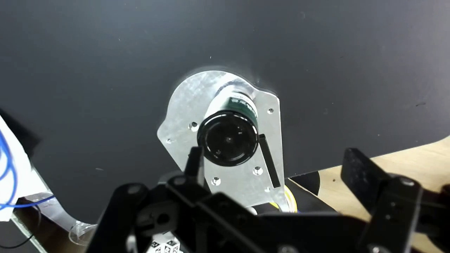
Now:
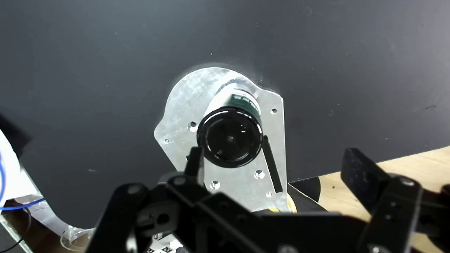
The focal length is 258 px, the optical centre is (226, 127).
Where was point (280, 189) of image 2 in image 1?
[278, 185]
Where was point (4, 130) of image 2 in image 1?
[14, 132]
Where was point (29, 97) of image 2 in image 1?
[38, 101]
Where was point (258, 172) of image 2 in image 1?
[256, 168]
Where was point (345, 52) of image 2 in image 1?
[337, 54]
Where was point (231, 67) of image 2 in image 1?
[229, 70]
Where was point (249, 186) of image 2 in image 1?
[249, 181]
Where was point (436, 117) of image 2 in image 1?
[426, 114]
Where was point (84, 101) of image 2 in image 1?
[90, 103]
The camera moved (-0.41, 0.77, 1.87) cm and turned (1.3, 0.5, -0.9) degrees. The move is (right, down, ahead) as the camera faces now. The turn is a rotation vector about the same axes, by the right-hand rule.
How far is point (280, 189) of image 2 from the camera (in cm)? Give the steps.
In image 1: (278, 185)
Lens distortion: small
Without the rotation = (278, 185) rotated by (-1.3, -0.5, 0.9) degrees = (275, 192)
Disparity in x = 275 - 280 = -5 px, too small to triangulate
Depth by eye: about 39.0 cm
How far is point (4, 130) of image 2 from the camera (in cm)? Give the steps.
In image 1: (14, 132)
Lens distortion: small
Without the rotation = (14, 132) rotated by (-1.3, -0.5, 0.9) degrees = (10, 135)
Disparity in x = 10 - 4 = 6 px, too small to triangulate
Depth by eye: about 41.2 cm
